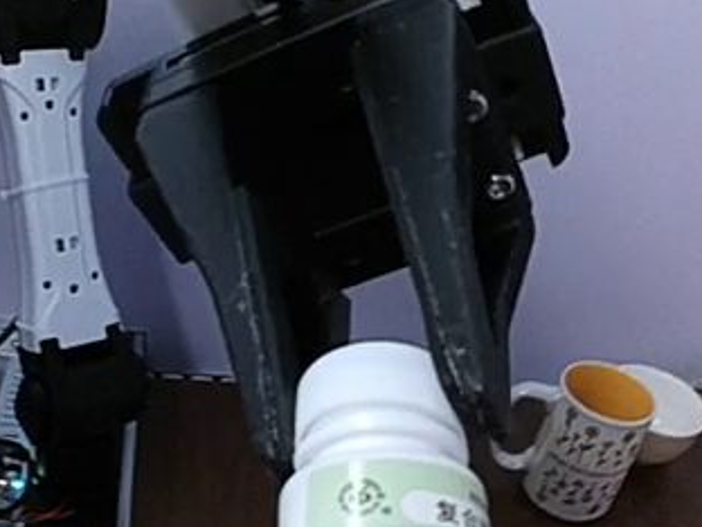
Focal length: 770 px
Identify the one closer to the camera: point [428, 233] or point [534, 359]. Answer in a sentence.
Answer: The closer one is point [428, 233].
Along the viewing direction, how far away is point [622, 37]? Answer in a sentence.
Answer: Point [622, 37] sits about 68.9 centimeters away.
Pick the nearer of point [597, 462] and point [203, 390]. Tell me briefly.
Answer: Point [597, 462], by the look of it.
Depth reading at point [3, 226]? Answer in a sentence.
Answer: Its depth is about 67.2 centimeters.
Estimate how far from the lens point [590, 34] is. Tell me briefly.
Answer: About 68.2 centimeters from the camera.
